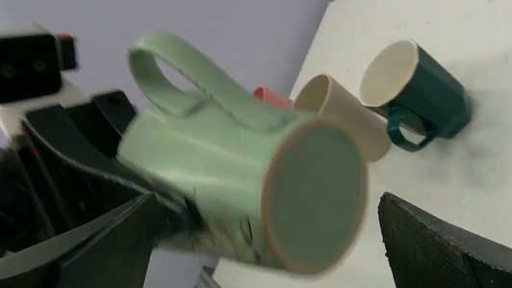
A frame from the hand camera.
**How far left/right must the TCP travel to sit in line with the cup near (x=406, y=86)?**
Right by 13.6 cm.

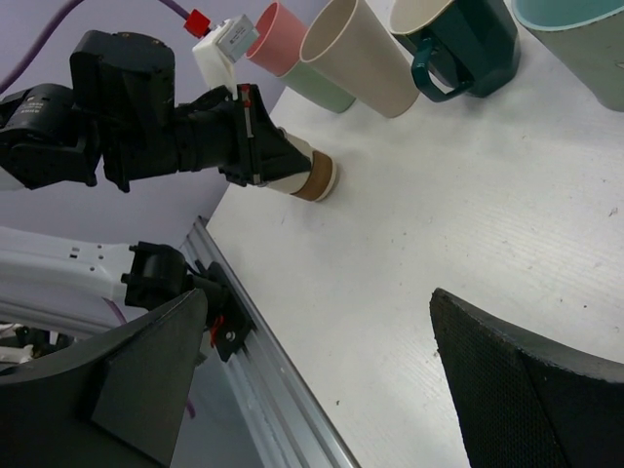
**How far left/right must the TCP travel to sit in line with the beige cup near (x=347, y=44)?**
Right by 2.8 cm.

